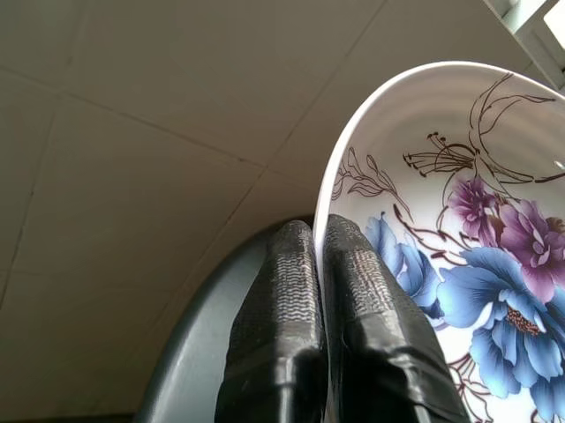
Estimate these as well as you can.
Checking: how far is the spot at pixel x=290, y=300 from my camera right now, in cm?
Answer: Approximately 6.3 centimetres.
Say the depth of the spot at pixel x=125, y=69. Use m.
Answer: Somewhere near 0.283 metres.
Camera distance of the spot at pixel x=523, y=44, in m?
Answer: I'd say 0.367 metres.
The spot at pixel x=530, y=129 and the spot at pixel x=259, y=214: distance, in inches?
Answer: The distance is about 12.6 inches.
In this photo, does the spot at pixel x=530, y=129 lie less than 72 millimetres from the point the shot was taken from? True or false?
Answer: False
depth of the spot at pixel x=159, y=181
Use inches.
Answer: Maybe 14.8 inches.
